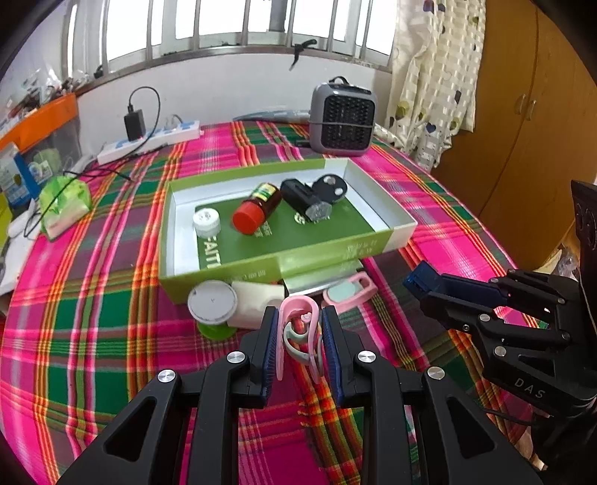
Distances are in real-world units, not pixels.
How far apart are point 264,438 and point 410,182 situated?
0.408 m

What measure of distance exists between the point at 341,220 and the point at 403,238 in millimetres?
73

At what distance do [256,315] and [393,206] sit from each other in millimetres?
191

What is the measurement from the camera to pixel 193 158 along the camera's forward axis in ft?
1.107

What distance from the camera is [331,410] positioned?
127 millimetres

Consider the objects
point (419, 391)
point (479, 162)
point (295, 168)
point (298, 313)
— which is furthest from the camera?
point (479, 162)

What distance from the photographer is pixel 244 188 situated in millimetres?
274

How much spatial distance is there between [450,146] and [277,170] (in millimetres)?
1007

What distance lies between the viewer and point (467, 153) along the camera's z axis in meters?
0.764

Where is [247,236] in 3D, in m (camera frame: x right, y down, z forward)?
(-0.050, -0.017, 0.225)

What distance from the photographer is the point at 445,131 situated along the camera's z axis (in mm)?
747

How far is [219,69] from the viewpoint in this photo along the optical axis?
0.466 meters

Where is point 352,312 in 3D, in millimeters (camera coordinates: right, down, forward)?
(44, 47, 181)

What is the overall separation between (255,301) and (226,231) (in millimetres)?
100

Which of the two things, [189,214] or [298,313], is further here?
[189,214]

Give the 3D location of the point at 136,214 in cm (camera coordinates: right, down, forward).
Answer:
(-20.7, -5.1, 23.9)

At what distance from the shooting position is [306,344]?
12.1 cm

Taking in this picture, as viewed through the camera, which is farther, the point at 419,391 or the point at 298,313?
the point at 298,313

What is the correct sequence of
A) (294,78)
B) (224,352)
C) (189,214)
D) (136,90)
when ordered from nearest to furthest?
(224,352) → (189,214) → (136,90) → (294,78)

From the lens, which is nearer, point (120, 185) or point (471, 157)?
point (120, 185)

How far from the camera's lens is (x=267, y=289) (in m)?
0.165

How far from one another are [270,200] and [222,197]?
7.8 cm

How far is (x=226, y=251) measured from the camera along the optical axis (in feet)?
0.688
